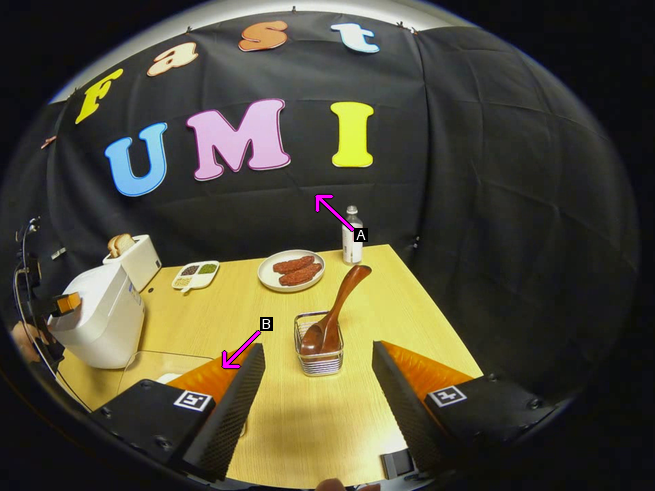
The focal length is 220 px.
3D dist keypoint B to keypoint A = 77.9 centimeters.
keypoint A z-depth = 82.0 centimeters.
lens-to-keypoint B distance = 9.7 centimeters.
